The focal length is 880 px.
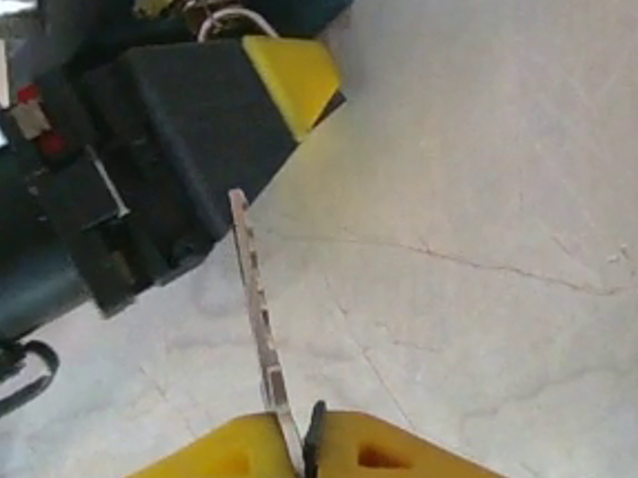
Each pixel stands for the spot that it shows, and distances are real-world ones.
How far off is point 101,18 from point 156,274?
0.282 ft

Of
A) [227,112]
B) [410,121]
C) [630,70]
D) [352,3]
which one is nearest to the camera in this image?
[630,70]

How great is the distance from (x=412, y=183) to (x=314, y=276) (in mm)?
52

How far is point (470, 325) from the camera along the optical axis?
0.251 meters

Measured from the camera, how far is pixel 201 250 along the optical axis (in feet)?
0.815

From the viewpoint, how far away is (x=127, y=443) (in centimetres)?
37.8

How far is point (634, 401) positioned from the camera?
0.699 feet

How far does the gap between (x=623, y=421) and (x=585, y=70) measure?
0.290 ft

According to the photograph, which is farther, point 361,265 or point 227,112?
point 361,265

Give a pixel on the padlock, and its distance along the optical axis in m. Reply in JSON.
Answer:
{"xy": [196, 7], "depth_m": 0.263}

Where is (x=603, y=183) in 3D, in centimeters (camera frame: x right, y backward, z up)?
(7.2, -22.3, 1.4)

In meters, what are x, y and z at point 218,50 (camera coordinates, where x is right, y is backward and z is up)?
(-0.029, -0.249, 0.055)

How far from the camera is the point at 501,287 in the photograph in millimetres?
244

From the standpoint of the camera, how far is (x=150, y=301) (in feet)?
1.236

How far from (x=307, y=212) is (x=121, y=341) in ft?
0.428

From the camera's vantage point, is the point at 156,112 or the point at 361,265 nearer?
the point at 156,112

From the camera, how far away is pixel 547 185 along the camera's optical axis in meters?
0.235

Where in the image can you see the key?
(254,299)

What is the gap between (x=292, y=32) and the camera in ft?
0.997
